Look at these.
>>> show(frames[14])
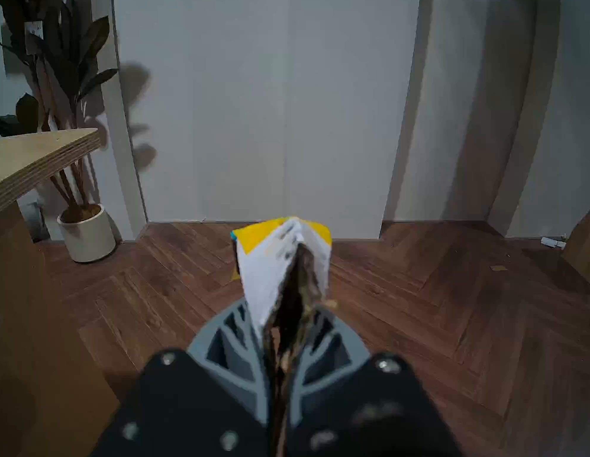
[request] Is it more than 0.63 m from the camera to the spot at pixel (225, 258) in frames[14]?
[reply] yes
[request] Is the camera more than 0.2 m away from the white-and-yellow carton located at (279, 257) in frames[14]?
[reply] no
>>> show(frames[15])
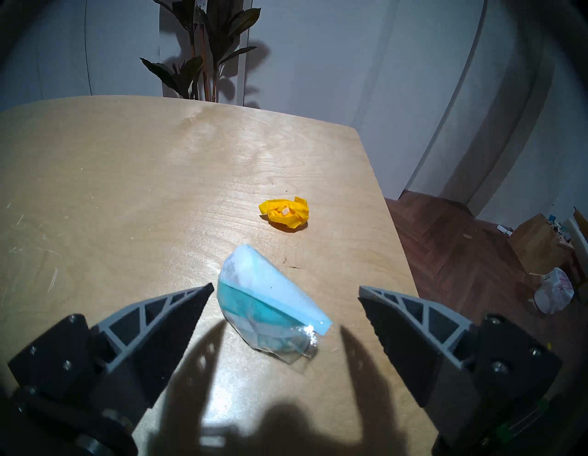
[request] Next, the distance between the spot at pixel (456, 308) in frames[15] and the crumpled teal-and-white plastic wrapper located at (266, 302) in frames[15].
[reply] Estimated: 1.37 m.
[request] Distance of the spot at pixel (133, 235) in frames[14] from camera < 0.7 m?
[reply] no
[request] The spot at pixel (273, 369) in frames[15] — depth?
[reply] About 0.14 m.
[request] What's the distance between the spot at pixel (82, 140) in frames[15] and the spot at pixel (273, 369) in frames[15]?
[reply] ~0.42 m
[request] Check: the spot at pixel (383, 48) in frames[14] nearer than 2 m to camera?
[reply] yes
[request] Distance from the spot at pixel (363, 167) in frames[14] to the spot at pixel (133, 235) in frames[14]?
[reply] approx 1.20 m
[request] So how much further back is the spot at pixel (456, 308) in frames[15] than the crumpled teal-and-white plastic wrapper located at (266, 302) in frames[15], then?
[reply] 0.95 m behind.
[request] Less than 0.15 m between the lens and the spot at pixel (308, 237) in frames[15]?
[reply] no
